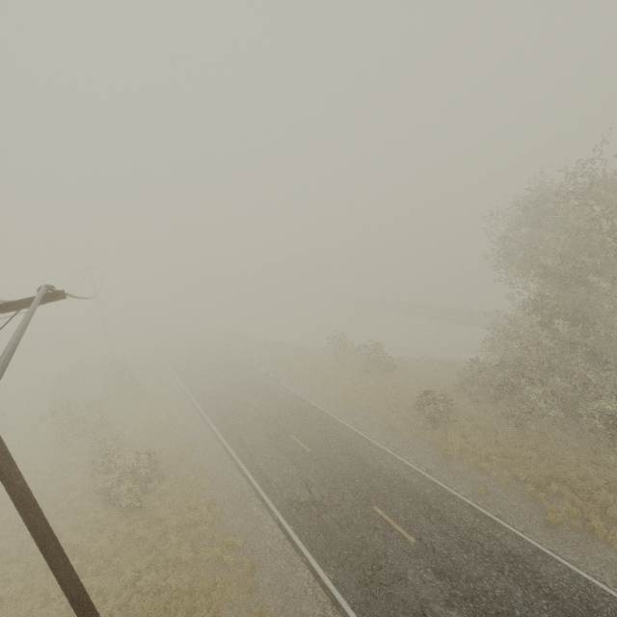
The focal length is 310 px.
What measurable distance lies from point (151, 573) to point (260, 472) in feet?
20.8

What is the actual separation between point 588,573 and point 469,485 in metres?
4.80

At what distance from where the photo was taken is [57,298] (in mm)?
4844

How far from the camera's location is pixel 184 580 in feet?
38.6

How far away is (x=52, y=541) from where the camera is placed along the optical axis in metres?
5.05

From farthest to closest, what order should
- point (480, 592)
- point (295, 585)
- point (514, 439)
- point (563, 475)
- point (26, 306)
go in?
point (514, 439), point (563, 475), point (295, 585), point (480, 592), point (26, 306)

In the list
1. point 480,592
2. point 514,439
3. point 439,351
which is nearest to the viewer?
point 480,592

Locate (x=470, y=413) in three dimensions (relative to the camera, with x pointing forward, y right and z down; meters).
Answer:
(21.36, 11.25, 7.24)

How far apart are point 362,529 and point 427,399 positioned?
936 cm

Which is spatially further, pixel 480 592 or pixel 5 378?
pixel 5 378

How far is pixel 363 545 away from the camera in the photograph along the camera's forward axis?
41.3ft

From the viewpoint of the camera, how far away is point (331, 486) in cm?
1574

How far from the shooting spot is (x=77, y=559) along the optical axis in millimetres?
12922

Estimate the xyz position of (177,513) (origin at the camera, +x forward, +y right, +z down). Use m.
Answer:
(15.34, -6.49, 10.18)

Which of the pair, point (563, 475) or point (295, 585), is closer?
point (295, 585)

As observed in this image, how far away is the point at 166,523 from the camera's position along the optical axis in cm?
1441

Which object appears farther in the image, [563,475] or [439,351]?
[439,351]

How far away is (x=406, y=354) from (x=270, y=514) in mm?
23637
